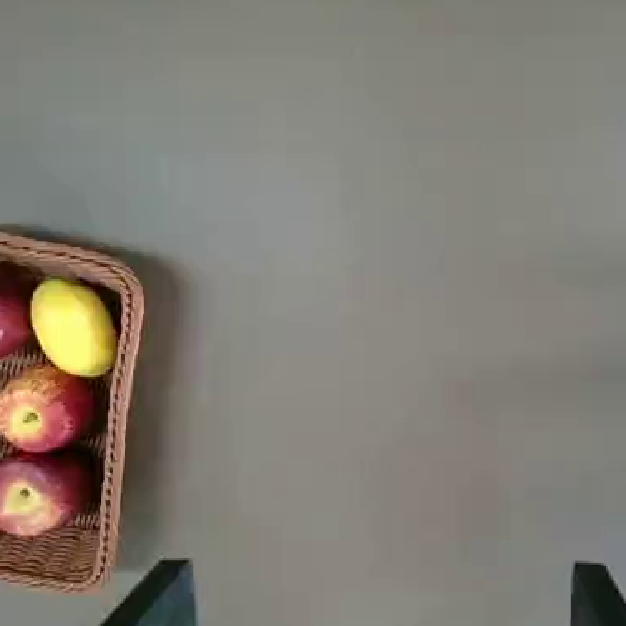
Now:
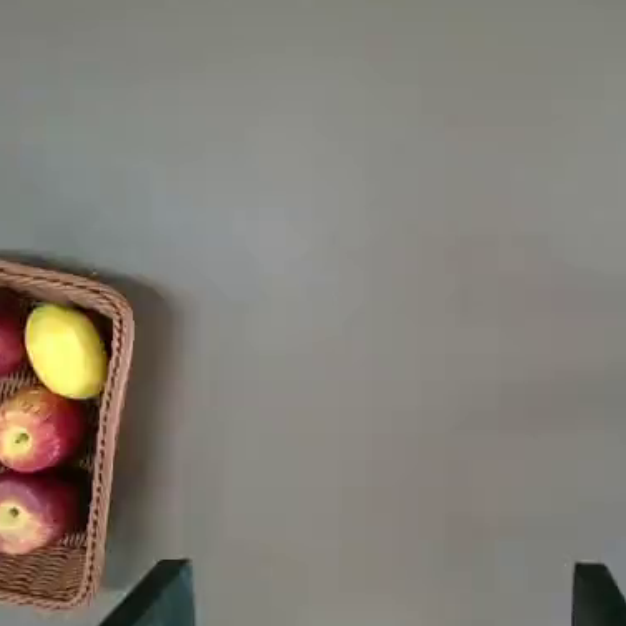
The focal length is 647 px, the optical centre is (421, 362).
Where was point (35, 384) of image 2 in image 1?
[42, 362]
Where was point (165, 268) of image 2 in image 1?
[173, 240]
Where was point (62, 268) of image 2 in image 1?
[67, 241]
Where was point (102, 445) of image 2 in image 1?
[113, 424]
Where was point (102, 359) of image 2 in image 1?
[111, 335]
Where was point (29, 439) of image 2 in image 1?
[37, 418]
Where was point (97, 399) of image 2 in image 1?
[106, 376]
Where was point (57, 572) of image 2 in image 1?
[70, 553]
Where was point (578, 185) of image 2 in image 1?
[601, 150]
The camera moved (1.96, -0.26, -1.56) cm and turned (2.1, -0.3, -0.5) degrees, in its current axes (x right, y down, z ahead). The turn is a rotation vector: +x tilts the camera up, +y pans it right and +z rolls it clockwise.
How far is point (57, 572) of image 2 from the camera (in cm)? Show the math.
Same point in image 1: (70, 553)
Lens distortion: small
With the camera's turn undone = (70, 553) rotated by (-2.1, 0.3, 0.5) degrees = (69, 575)
Parallax in x = 69 - 57 = 12 px
Pixels from centre = 69 - 421 = -352 px
Depth = (focal length × move right - pixels from centre × move ahead) / parallax = (647 × 1.96 - (-352) × (-1.56)) / 12 = (1268.12 - 549.12) / 12 = 719 / 12 = 59.9 cm
